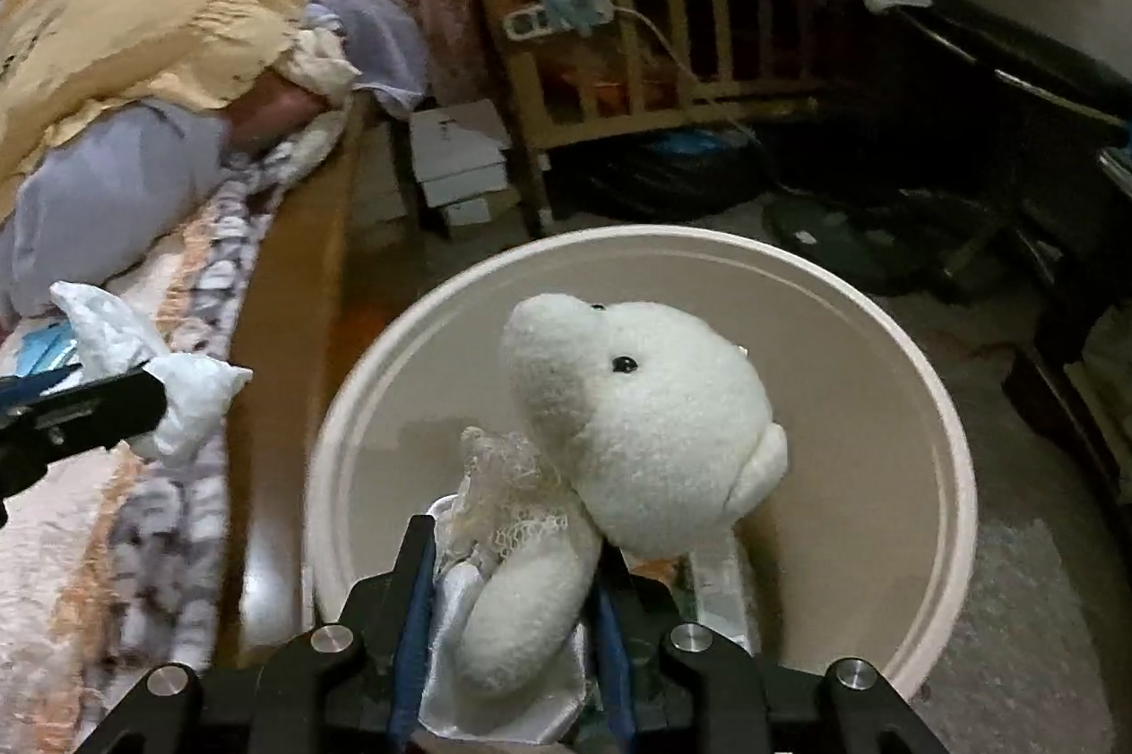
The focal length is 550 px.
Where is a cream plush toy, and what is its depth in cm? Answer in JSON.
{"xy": [654, 435], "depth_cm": 8.8}
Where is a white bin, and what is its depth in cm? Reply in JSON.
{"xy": [833, 354], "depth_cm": 24.0}
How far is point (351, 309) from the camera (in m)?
0.33
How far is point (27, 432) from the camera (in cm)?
10.1
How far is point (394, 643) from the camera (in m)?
0.08
